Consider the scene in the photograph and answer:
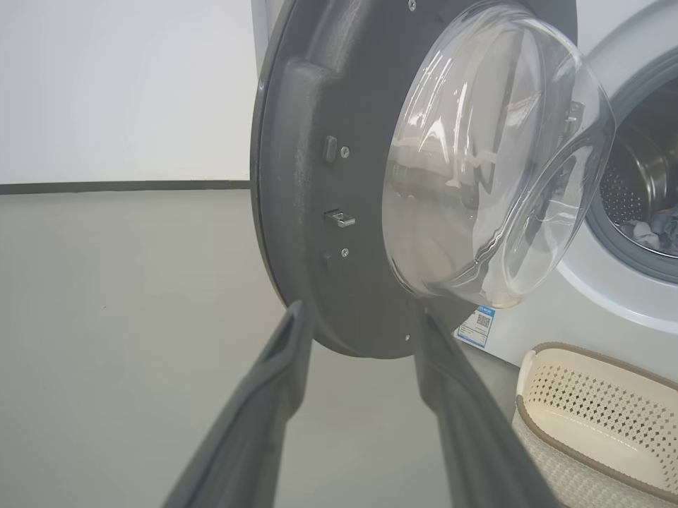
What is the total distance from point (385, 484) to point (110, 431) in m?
0.461

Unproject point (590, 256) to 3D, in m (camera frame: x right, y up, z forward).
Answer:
(0.412, -0.005, 0.526)

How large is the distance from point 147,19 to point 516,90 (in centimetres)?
157.6

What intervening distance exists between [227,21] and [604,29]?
1.386 meters

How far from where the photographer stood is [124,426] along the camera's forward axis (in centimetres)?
61.1

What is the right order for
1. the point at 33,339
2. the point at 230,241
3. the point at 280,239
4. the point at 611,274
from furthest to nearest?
the point at 230,241 → the point at 33,339 → the point at 611,274 → the point at 280,239

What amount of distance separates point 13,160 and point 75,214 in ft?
1.329

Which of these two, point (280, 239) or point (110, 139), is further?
point (110, 139)

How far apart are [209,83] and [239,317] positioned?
1069mm

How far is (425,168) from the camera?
0.841ft

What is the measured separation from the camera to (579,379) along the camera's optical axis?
0.577 metres

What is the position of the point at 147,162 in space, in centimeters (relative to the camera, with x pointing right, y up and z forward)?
(-81.5, 39.3, 152.8)

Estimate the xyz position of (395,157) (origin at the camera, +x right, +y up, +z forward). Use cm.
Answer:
(4.2, 7.2, 25.4)

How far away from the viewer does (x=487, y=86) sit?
24.7 cm

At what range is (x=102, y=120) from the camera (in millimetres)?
1445

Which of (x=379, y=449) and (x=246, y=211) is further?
(x=246, y=211)

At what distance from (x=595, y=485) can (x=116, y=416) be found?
2.447ft

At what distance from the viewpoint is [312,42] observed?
20.1 centimetres

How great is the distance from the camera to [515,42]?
0.814ft

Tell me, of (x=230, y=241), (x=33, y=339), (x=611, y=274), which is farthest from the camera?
(x=230, y=241)

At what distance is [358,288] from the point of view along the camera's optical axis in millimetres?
286

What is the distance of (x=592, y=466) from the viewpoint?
15.44 inches

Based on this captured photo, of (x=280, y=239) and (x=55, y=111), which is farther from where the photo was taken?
(x=55, y=111)
